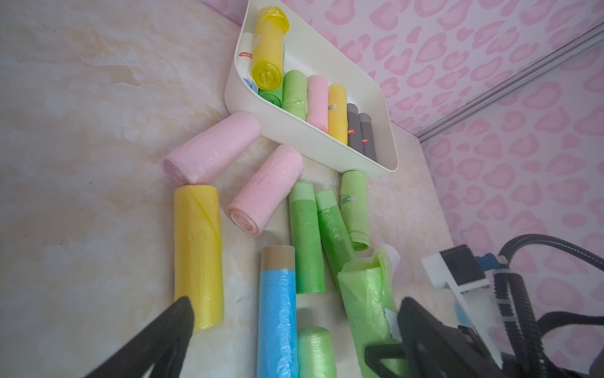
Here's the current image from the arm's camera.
If the arm must approach the pink roll at (193, 164) from the side without crossing over the grey roll at (355, 139) in the image, should it come from the right or left? Answer: left
Suppose a depth sensor's output is colored so far things are bright and near things are dark. Which of the pink roll at (193, 164) or the grey roll at (355, 139) shows up brighter? Answer: the grey roll
Imagine showing someone this image flipped left-to-right; which object would they see farther right, the pink roll at (193, 164) or the grey roll at (355, 139)? Answer: the pink roll
Suppose the grey roll at (355, 139) and the yellow roll at (198, 239) were aligned directly in front of the lens, one behind the other. Which would hide the other, the yellow roll at (198, 239) or the grey roll at (355, 139)? Answer: the yellow roll
